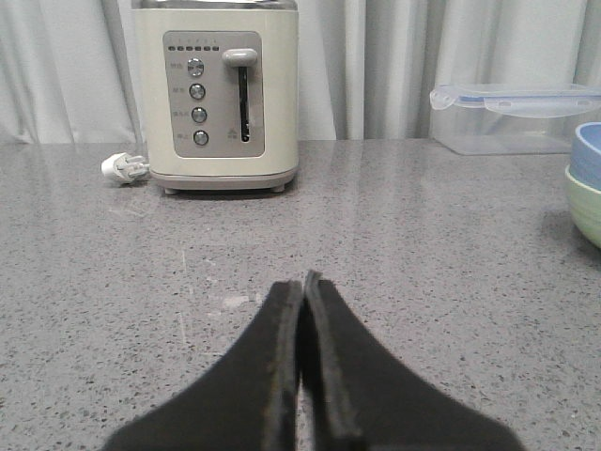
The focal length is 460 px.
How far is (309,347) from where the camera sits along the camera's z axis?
0.097 m

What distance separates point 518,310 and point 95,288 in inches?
10.46

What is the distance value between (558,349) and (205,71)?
32.9cm

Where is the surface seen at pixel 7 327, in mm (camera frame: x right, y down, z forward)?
(-167, 70, 263)

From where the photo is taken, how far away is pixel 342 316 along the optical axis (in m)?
0.097

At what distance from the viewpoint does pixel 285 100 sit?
0.426 m

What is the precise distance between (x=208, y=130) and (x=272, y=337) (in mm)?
354

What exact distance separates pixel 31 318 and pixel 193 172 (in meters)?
0.197

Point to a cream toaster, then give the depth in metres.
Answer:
[217,93], 0.407 metres

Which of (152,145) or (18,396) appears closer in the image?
(18,396)

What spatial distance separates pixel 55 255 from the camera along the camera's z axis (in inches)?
13.62

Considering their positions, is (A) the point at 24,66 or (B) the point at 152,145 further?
(A) the point at 24,66

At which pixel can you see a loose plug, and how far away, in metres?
(122, 166), 0.475 metres

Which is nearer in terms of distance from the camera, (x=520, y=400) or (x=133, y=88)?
(x=520, y=400)

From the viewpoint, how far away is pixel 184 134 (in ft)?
1.381

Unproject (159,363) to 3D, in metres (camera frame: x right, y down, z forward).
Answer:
(-0.072, 0.081, 0.236)

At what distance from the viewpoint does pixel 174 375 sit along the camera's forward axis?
22.7cm

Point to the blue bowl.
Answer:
[589,152]

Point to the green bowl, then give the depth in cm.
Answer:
(585, 202), 32.0 cm

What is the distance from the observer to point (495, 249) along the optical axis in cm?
35.4

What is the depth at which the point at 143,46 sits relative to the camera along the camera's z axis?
40.1 centimetres
